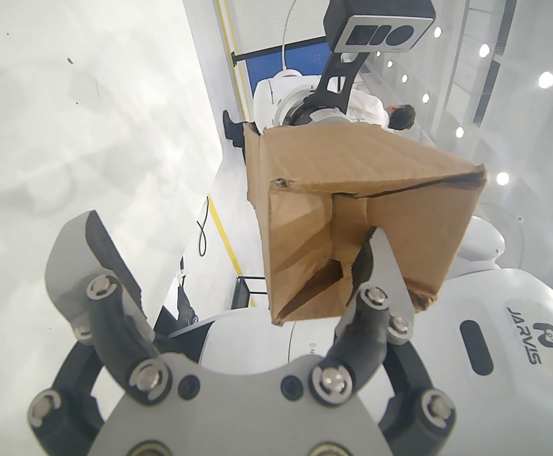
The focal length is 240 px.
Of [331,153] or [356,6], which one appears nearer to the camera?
[331,153]

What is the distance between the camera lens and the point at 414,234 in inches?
4.64

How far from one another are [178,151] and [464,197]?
43.7 cm

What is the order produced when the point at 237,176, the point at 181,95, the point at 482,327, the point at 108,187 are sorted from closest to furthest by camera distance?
the point at 108,187 → the point at 482,327 → the point at 181,95 → the point at 237,176

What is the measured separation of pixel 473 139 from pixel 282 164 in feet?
20.361

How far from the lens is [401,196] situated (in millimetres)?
111

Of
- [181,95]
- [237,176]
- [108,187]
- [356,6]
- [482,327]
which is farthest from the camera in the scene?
[237,176]

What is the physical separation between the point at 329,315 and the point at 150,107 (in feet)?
1.273

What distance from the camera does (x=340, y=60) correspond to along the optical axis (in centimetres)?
21.7

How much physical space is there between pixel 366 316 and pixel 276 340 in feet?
1.398

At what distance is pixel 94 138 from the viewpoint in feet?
0.797

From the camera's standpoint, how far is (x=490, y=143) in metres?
4.444

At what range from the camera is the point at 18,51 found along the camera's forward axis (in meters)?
0.156

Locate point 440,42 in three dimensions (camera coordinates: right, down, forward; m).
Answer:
(3.321, -3.721, 4.827)

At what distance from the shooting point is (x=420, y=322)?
14.98 inches

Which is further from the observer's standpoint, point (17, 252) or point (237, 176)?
point (237, 176)

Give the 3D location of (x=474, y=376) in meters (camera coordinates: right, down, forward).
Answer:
(0.238, 0.178, 0.306)

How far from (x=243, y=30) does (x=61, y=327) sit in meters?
3.061

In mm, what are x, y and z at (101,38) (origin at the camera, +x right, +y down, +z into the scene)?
(-207, -228, 243)

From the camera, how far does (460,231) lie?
110mm

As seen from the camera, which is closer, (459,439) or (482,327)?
(459,439)

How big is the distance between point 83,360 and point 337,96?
0.276 metres

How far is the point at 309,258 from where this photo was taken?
0.123 meters
